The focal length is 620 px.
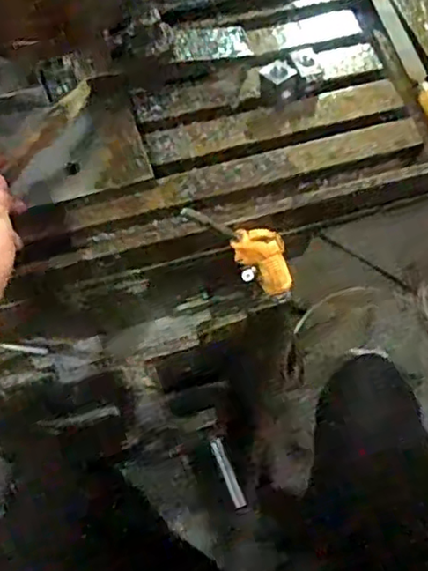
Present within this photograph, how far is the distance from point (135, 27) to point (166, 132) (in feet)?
0.31

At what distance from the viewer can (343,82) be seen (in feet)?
1.93

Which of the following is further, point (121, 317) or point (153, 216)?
point (121, 317)

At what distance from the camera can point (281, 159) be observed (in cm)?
55.4

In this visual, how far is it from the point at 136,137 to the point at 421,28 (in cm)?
32.8

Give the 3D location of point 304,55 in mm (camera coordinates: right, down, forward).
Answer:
(86, -218, 583)

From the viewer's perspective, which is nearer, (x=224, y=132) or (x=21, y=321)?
(x=224, y=132)

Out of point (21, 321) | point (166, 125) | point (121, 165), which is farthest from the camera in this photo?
point (21, 321)

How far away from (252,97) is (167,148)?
0.331 ft

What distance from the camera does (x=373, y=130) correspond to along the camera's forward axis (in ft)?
1.87

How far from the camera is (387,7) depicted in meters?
0.64

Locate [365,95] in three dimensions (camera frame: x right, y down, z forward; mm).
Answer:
(149, -186, 601)

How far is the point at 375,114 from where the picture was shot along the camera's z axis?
59.6 centimetres

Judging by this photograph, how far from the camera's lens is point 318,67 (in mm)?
580

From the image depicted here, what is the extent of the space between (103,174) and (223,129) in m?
0.12

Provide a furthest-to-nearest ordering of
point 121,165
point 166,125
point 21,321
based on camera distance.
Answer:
point 21,321 > point 166,125 > point 121,165

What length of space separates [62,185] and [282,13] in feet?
0.99

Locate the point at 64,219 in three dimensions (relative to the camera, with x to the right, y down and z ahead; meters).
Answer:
(-0.125, -0.055, 0.523)

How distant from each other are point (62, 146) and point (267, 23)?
261mm

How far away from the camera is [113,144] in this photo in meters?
0.53

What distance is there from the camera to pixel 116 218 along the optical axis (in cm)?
53.2

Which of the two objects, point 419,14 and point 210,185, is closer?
point 210,185

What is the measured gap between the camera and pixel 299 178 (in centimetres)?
56.5
